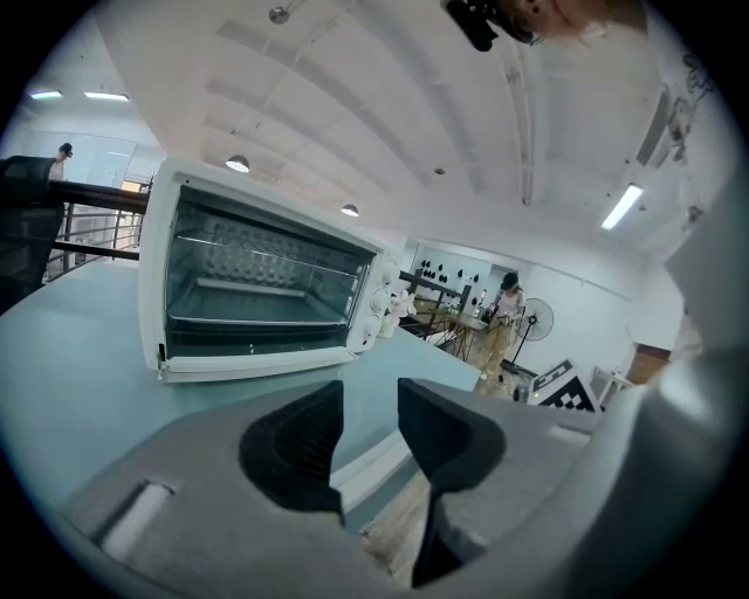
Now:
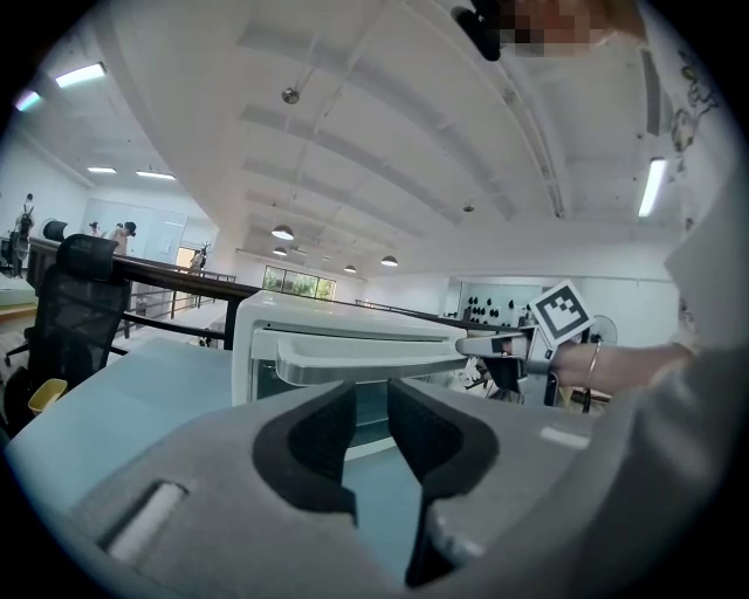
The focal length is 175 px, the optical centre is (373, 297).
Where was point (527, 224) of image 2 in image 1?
[493, 201]
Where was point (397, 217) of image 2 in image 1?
[366, 164]
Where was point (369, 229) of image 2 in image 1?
[333, 173]
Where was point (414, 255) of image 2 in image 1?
[377, 209]
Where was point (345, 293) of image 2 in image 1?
hidden
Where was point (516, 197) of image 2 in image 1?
[490, 173]
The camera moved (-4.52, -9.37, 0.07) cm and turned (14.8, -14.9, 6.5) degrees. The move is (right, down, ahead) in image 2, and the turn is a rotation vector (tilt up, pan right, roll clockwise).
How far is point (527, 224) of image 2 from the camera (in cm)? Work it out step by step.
In image 1: (493, 201)
Lens distortion: too large to triangulate
Estimated depth ≈ 315.6 cm
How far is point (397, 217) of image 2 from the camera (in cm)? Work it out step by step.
In image 1: (366, 164)
Lens distortion: too large to triangulate
Estimated depth ≈ 453.0 cm
